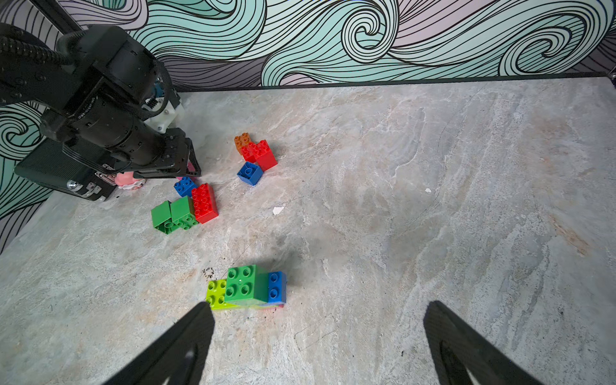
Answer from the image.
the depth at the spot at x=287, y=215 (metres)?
about 0.364 metres
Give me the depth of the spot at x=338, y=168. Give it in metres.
about 0.397 metres
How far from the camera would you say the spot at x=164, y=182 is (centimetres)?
about 44.2 centimetres
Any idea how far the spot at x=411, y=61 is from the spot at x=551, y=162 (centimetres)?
about 31.3 centimetres
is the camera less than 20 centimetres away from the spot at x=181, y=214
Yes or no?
no
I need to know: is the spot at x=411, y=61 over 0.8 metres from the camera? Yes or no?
no
